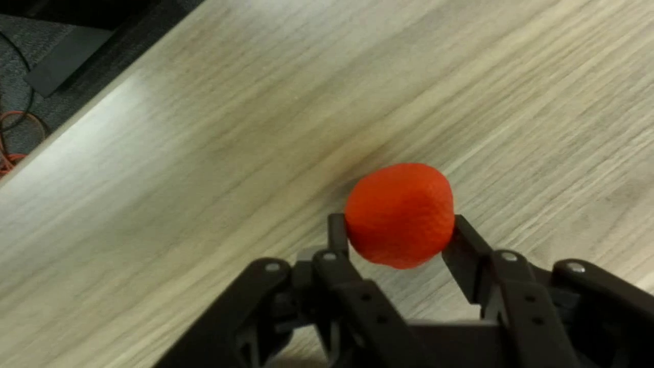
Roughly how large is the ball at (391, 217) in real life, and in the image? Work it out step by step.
True span ≈ 4.4 cm
Edge pixels: (346, 224), (453, 208)
Apparent span = sqrt((453 - 346)^2 + (224 - 208)^2) = 108 px
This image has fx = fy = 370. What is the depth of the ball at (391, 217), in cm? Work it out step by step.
Distance from the camera = focal length * true span / apparent span = 370 * 4.4 / 108 = 15.1 cm
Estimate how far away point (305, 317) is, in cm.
11.9
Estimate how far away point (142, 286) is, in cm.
18.6
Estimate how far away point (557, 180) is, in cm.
20.7
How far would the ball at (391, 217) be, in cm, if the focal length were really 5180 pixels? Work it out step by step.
Distance from the camera = focal length * true span / apparent span = 5180 * 4.4 / 108 = 211.0 cm
